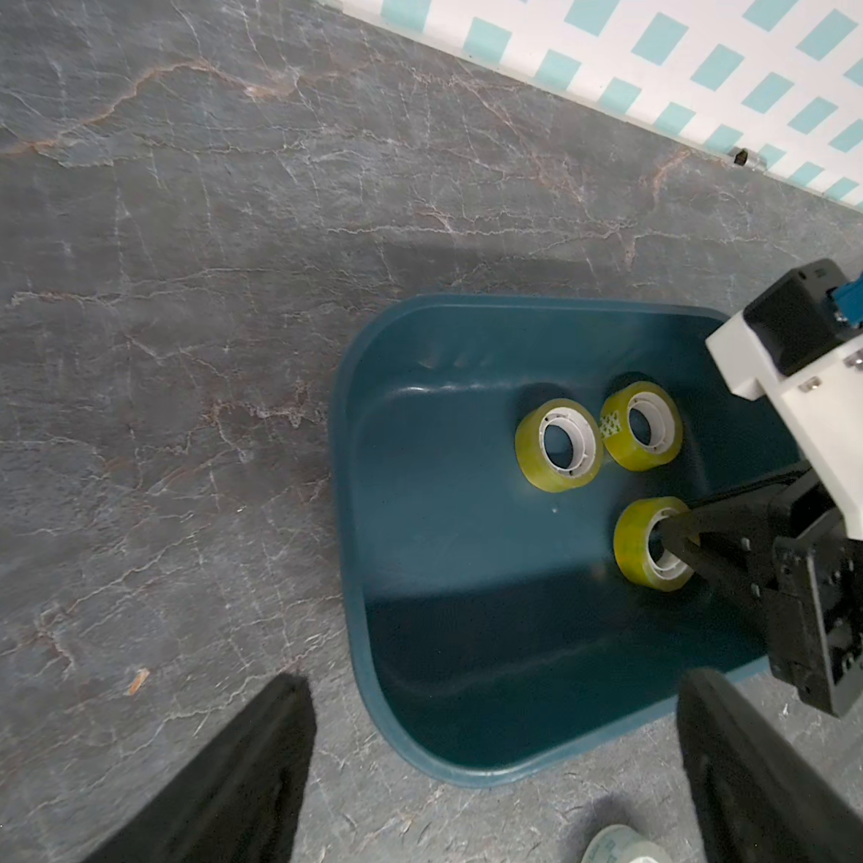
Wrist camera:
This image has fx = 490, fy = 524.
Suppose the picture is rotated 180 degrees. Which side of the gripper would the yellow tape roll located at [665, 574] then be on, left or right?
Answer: left
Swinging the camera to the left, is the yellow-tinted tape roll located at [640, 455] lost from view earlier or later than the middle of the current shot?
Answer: earlier
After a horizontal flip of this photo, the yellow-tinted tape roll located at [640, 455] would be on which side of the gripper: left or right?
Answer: left
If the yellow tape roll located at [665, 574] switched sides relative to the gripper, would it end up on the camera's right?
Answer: no
